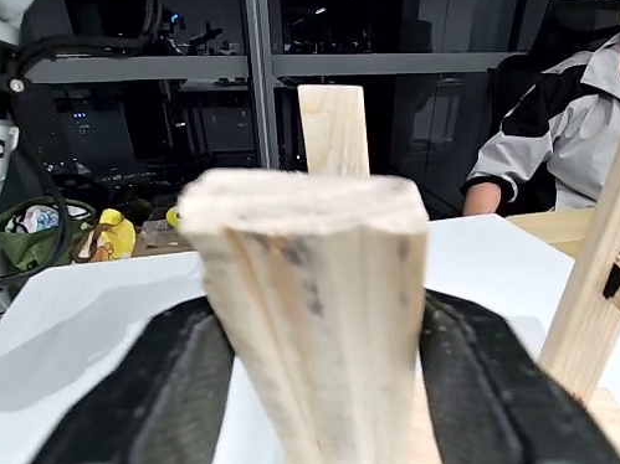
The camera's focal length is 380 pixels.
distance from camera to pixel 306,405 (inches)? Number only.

3.5

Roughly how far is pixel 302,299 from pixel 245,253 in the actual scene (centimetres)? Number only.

1.4

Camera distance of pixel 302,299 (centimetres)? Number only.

7.1

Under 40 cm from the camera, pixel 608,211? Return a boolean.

True

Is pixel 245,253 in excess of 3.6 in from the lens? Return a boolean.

False

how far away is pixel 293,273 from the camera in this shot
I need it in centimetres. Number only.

6.8

